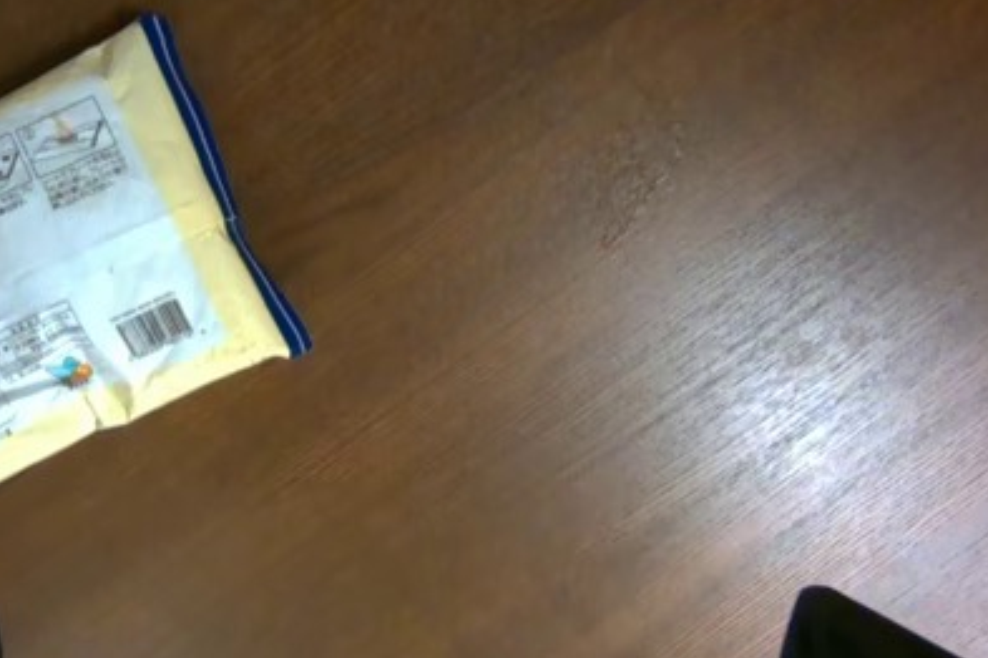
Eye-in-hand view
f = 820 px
**Is the claw hovering to the left of the printed barcode? (yes/no)**
no

**Would advancing the gripper 400 millimeters along its pointing direction carry the fingertips beyond the point level with the printed barcode? (yes/no)**
yes

